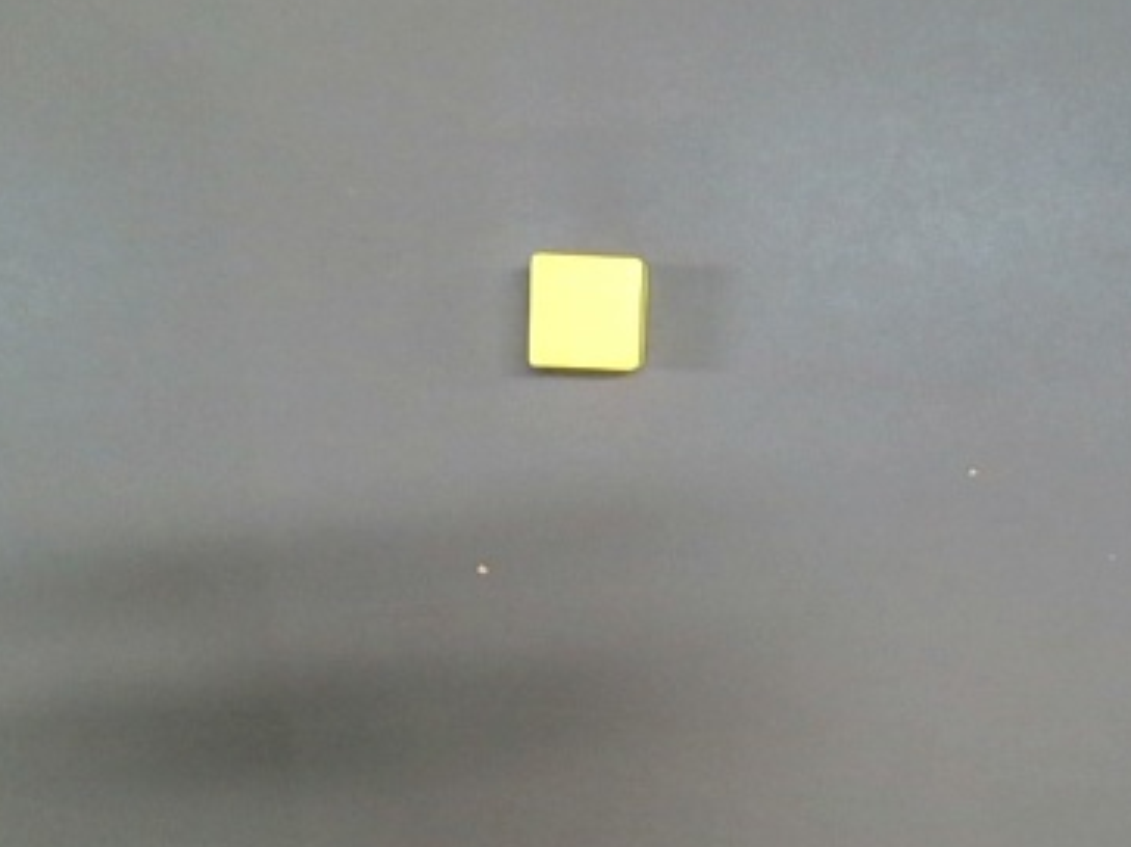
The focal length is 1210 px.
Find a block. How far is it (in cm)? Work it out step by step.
Pixel: (587, 312)
Edges: (590, 253), (590, 375)
Size in the image = 375 - 253 = 122 px
Actual size ≈ 5.3 cm
Depth = focal length × actual size / size in the image = 1210 × 5.3 / 122 = 52.6 cm
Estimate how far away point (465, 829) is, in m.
0.620
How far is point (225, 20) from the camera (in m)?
0.568
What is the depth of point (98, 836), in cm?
62.3
